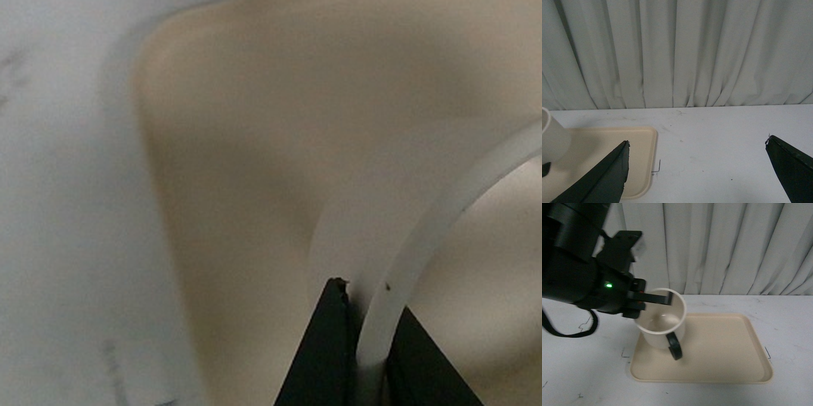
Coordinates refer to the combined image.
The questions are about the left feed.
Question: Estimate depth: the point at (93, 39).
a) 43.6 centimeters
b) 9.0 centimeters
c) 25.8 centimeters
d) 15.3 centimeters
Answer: c)

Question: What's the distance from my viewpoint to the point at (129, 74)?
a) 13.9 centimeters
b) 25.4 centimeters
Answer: b)

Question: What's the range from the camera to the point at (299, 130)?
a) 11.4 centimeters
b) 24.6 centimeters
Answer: b)

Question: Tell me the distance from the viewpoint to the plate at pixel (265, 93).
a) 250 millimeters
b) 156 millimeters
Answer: a)

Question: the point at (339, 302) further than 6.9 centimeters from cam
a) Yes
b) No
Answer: a)

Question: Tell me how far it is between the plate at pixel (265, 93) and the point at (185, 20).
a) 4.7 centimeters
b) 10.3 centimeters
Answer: a)

